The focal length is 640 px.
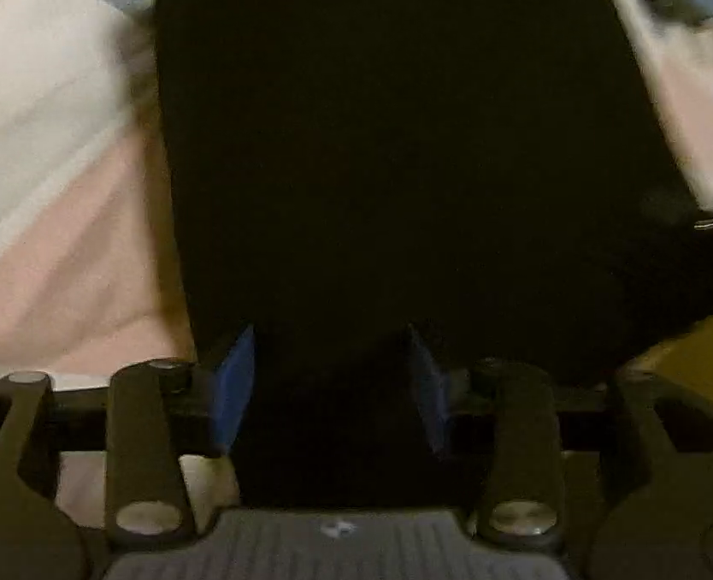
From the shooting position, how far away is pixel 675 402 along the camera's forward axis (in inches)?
3.45

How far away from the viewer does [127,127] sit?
0.566ft

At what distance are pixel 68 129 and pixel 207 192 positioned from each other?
0.143 ft

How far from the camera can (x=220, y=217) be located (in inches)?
6.45

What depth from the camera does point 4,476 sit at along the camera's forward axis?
6.6 centimetres

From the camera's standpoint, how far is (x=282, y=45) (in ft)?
0.56

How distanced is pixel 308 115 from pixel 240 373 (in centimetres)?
8.0

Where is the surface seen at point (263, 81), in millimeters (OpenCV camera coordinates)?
(-25, -56, 169)

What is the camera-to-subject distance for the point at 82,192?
16.3cm

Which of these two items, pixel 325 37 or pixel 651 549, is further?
pixel 325 37

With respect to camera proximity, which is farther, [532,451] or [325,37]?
[325,37]

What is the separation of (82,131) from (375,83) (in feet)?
0.28

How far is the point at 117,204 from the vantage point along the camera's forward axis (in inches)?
6.71

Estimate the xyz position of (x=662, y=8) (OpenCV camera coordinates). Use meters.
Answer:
(0.280, -0.242, 0.493)

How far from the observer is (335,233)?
17.3 centimetres

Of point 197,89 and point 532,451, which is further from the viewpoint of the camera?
point 197,89

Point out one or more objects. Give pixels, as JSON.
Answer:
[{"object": "black garment", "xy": [401, 132]}]

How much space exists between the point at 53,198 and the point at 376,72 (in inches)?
3.95
